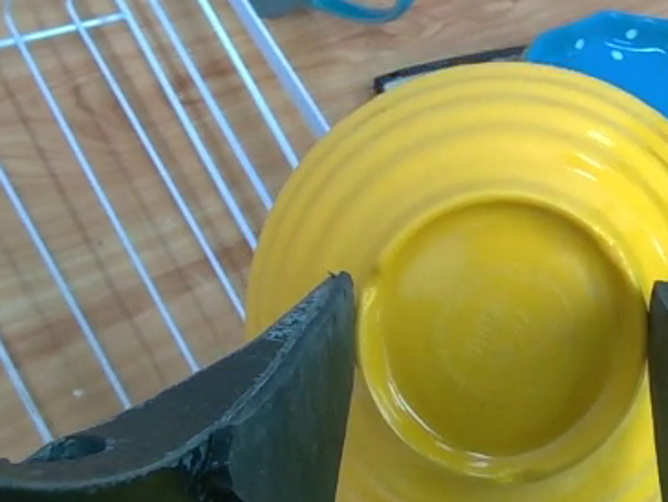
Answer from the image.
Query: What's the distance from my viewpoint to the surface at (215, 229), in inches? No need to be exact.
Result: Close to 17 inches.
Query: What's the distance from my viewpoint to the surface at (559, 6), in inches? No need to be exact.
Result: Close to 22 inches.
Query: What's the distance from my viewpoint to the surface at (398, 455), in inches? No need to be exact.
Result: Close to 6 inches.
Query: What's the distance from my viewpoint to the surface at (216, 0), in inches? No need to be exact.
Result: Close to 18 inches.
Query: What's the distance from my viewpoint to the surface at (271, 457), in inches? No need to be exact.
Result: Close to 4 inches.
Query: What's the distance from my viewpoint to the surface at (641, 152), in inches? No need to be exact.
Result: Close to 6 inches.
